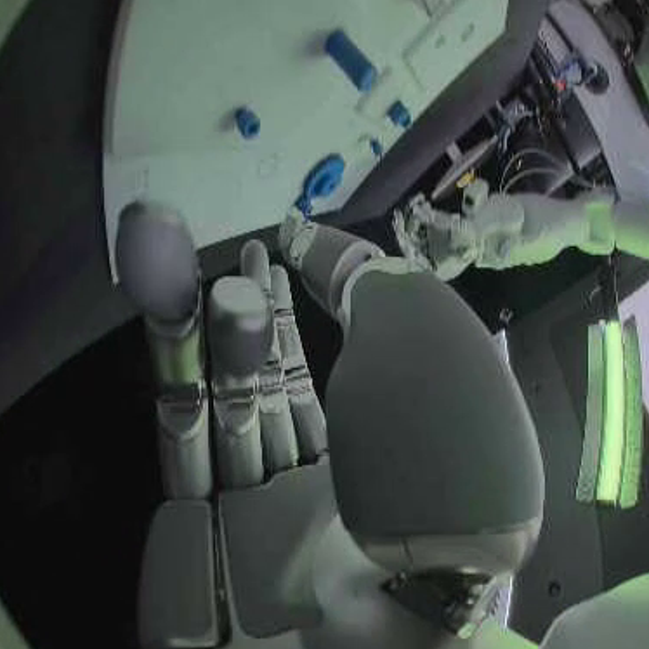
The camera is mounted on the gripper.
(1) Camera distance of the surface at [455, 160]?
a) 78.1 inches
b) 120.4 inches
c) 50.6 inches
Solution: c) 50.6 inches
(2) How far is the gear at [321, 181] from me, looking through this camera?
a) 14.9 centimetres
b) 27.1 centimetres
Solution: b) 27.1 centimetres
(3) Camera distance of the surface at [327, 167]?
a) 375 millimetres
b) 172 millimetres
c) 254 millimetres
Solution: c) 254 millimetres
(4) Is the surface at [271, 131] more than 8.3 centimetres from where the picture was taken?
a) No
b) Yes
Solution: b) Yes
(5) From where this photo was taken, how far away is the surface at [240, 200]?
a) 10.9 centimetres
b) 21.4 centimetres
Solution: b) 21.4 centimetres
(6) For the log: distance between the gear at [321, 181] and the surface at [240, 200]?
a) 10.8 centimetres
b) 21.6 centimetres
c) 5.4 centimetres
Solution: a) 10.8 centimetres
